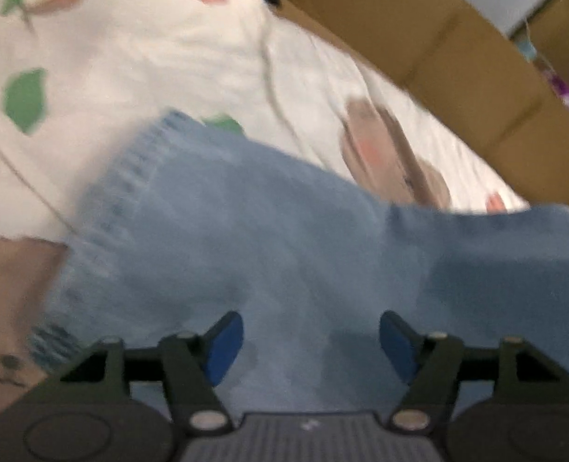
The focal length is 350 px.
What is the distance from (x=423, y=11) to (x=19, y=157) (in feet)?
2.032

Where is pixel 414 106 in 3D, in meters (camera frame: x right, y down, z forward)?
(0.217, -0.211, 0.517)

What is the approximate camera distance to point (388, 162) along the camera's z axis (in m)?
0.402

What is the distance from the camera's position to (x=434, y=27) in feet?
1.570

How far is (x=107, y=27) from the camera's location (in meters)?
0.299

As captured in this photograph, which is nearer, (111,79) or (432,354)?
(432,354)

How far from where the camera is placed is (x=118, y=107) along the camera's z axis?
0.265 m

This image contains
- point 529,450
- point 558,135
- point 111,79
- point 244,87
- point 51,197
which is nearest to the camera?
point 529,450

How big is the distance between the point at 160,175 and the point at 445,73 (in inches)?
20.96

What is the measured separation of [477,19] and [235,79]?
428 millimetres

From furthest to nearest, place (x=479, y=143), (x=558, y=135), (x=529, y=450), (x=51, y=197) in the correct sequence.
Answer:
(x=479, y=143)
(x=558, y=135)
(x=51, y=197)
(x=529, y=450)

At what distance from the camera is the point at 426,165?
0.446 meters

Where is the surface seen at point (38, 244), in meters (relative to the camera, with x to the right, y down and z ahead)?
(-0.171, 0.009, 0.190)

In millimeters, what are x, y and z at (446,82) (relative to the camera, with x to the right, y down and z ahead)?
(291, -271, 525)

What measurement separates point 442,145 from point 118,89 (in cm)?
47.3

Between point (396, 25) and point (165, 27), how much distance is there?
414 millimetres

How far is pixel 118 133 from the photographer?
0.834 ft

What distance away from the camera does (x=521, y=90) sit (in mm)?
443

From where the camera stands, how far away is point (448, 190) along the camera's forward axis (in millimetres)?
443

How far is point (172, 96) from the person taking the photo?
0.989 ft

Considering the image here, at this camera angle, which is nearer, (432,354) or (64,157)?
(432,354)

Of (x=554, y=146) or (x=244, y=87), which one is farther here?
(x=554, y=146)

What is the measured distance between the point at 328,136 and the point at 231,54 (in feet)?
0.508
